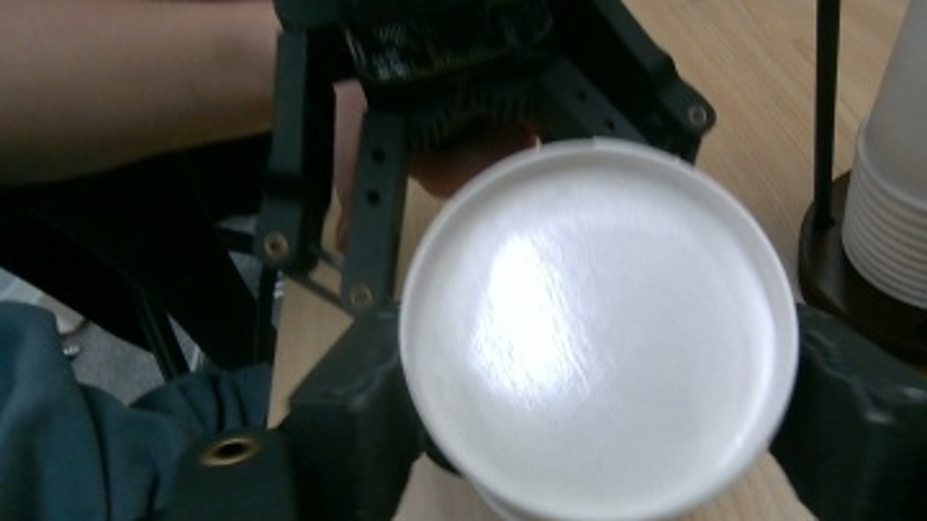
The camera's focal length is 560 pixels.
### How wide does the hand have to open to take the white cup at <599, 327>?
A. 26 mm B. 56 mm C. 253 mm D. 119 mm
B

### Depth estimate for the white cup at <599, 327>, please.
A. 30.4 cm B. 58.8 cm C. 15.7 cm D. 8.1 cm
D

